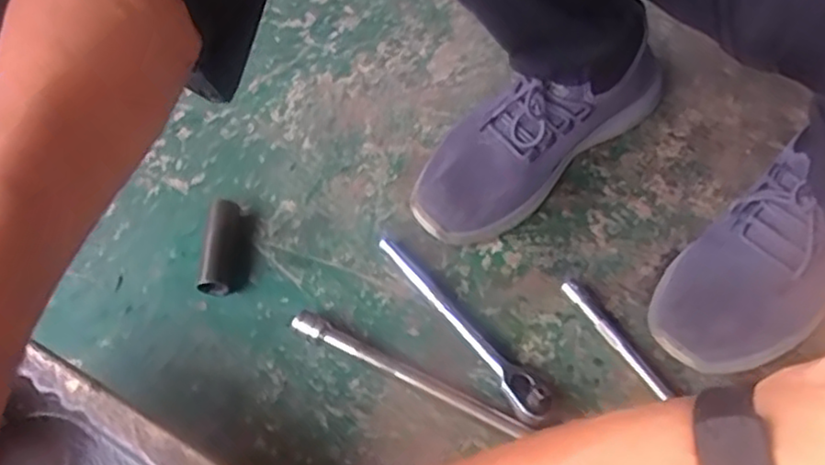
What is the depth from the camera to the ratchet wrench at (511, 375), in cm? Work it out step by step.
Opposite edges: (379, 245), (548, 415)
Physical size parallel to the image plane ≈ 19.2 cm
Size in pixels = √((548 - 379)² + (415 - 245)²) = 240 px
Focal length ≈ 680 px
Depth = focal length · physical size / size in pixels = 680 · 19.2 / 240 = 54.4 cm
